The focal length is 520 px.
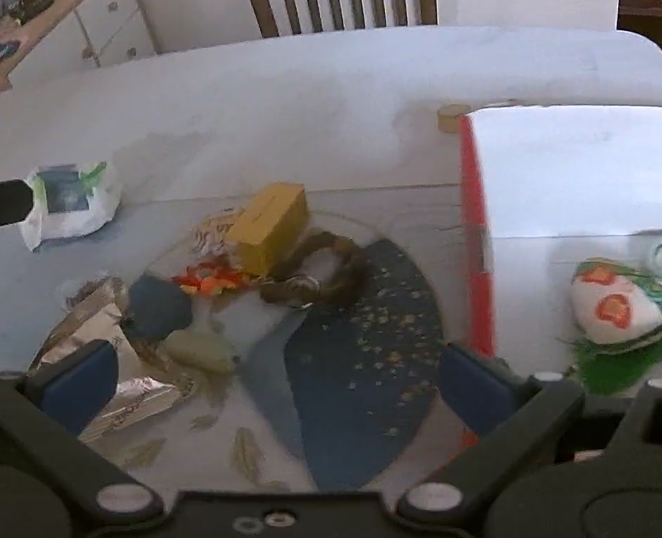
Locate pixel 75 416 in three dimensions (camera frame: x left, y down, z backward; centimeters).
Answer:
(5.3, 3.2, -9.9)

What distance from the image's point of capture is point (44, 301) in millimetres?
404

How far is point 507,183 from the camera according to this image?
0.327 m

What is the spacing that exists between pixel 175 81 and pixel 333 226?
1.145 ft

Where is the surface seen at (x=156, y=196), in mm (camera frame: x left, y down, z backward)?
(162, -67, -469)

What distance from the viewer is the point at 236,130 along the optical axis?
0.515 metres

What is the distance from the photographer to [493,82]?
500mm

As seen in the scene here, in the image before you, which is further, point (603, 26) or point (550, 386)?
point (603, 26)

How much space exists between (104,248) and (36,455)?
40.8cm

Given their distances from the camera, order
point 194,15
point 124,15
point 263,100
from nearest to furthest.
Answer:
point 263,100 → point 124,15 → point 194,15

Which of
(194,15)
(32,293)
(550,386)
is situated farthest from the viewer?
(194,15)

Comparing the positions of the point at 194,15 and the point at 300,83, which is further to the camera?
the point at 194,15

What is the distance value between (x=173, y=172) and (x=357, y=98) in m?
0.201

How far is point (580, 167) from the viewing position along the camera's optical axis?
31.0 cm

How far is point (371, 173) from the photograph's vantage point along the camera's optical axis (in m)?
0.439

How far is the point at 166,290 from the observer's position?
391 millimetres

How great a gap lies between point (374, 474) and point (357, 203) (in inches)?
8.62

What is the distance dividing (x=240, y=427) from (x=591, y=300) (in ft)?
0.732

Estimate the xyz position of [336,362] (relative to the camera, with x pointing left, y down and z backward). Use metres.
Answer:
(-0.004, 0.059, -0.330)

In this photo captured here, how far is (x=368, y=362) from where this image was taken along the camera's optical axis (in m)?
0.327

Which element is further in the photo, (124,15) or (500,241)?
(124,15)

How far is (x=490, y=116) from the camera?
293mm

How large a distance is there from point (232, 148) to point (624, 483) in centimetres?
48.1
